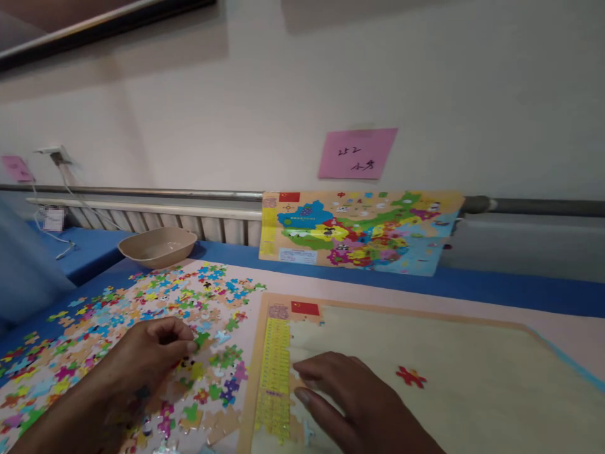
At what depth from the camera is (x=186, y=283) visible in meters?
0.444

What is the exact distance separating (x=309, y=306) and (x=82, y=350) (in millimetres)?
443

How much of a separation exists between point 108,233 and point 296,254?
83.7cm

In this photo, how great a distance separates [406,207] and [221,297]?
50.9 cm

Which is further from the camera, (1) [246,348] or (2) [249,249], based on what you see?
(2) [249,249]

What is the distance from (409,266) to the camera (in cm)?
62.3

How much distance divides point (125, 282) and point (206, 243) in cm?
30.7

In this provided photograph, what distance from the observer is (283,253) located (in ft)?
1.971

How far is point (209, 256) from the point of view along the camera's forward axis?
0.580 meters

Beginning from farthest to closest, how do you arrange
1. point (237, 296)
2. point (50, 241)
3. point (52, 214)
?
point (52, 214) > point (50, 241) > point (237, 296)

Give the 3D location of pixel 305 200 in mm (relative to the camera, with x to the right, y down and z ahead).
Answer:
(4, -94, 563)

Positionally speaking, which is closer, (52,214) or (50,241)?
(50,241)

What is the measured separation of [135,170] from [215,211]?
15.51 inches

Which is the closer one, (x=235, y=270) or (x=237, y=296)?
(x=237, y=296)

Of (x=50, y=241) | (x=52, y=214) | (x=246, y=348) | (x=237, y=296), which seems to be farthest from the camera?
(x=52, y=214)

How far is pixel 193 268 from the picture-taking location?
0.503 meters

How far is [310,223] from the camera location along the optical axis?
0.587 metres

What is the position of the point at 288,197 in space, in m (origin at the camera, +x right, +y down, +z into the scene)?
(-0.038, -0.104, 0.555)

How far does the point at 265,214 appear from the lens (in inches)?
22.63

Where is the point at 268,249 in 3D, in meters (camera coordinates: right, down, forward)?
(-0.098, 0.087, 0.599)

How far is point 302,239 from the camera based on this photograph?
23.44 inches

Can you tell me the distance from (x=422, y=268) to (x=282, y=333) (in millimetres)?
423

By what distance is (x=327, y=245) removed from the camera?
1.950 feet
